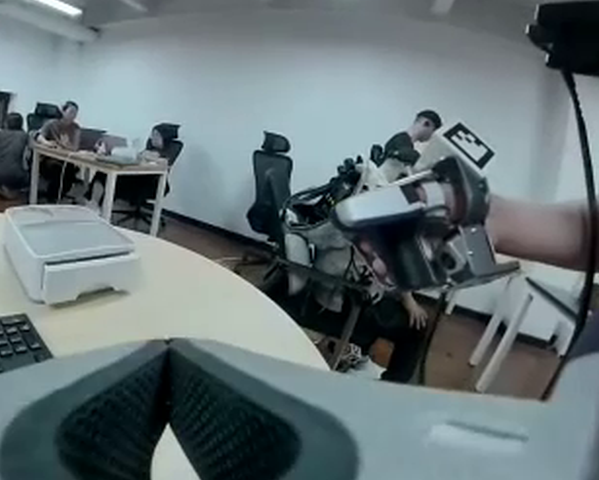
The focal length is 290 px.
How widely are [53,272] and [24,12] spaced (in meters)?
4.328

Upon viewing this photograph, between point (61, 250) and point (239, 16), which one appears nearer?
point (61, 250)

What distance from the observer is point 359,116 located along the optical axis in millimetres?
2903

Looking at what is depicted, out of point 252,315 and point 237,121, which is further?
point 237,121

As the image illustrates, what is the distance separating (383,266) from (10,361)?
15.86 inches

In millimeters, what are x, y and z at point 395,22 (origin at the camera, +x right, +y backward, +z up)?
(1104, -2613, 2013)

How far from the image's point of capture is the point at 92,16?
9.282 feet

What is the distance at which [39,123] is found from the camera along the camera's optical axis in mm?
2219

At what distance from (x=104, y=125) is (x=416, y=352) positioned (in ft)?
14.135

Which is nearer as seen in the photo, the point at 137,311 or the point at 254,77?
the point at 137,311

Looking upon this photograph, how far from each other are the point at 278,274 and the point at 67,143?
8.555 ft

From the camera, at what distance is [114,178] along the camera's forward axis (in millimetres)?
1799

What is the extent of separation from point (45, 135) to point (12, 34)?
2.285 metres

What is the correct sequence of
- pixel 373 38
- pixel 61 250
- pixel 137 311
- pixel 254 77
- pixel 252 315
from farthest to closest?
pixel 254 77 → pixel 373 38 → pixel 252 315 → pixel 137 311 → pixel 61 250

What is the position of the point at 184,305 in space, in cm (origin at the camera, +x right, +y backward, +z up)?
(-19.8, -50.4, -12.3)

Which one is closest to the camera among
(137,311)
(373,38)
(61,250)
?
(61,250)

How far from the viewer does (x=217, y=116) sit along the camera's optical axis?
3.110 metres

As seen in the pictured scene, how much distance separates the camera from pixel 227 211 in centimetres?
336.4

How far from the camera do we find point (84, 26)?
9.391ft

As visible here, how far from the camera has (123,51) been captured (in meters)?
3.049

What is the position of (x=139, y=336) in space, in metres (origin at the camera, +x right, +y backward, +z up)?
(-0.219, -0.381, -0.150)

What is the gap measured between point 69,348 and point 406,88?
322.3 cm

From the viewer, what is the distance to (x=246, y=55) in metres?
2.900
